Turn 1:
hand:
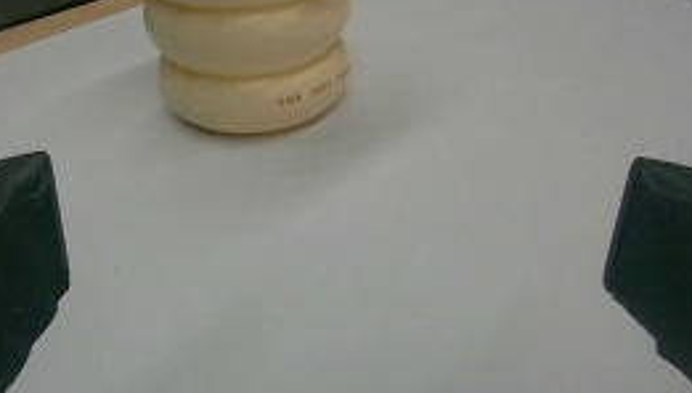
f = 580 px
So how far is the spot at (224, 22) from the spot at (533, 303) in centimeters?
Approximately 16.9 centimetres.

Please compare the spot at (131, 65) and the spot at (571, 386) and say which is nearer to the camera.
The spot at (571, 386).

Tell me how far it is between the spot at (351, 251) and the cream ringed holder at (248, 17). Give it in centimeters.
Approximately 11.1 centimetres.

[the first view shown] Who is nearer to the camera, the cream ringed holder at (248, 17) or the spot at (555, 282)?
The spot at (555, 282).

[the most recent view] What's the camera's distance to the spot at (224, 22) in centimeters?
Approximately 24.8 centimetres.

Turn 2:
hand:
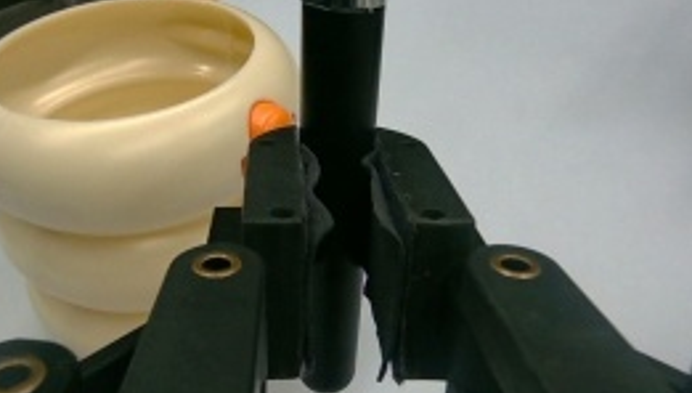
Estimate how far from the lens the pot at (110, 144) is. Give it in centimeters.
Approximately 13.5 centimetres.

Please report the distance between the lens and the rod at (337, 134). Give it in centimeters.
Approximately 10.1 centimetres.

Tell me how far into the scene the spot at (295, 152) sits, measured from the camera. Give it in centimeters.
Approximately 10.0 centimetres.

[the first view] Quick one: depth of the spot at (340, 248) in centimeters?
Approximately 22.4 centimetres.

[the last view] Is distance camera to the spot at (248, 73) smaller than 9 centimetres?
No.

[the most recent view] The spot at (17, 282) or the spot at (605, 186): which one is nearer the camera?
The spot at (17, 282).

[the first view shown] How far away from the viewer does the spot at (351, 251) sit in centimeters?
Approximately 22.3 centimetres.

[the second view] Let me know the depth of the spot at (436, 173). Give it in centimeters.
Approximately 9.5 centimetres.

